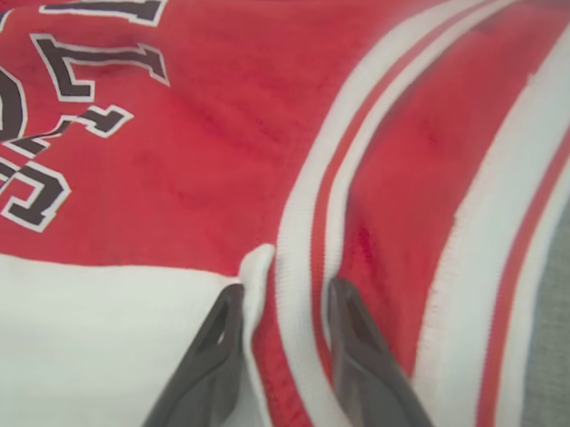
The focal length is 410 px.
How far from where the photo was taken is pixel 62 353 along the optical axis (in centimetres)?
10.0

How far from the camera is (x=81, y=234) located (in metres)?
0.118

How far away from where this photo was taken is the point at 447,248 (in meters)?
0.093

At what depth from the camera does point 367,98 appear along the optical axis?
111mm

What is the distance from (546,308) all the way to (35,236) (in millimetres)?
134

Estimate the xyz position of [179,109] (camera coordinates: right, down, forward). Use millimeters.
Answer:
(-32, -32, 126)

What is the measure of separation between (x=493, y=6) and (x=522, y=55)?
0.017 metres

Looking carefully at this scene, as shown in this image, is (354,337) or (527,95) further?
(527,95)

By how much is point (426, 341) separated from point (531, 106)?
66 millimetres

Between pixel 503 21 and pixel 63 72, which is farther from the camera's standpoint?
pixel 63 72

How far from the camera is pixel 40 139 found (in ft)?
0.480

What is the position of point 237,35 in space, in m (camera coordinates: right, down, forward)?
(-0.014, -0.052, 0.121)

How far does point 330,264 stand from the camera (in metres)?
0.095

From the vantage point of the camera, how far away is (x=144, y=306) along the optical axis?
0.103 m

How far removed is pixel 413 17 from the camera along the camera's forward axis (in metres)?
0.118

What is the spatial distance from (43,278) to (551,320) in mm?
125
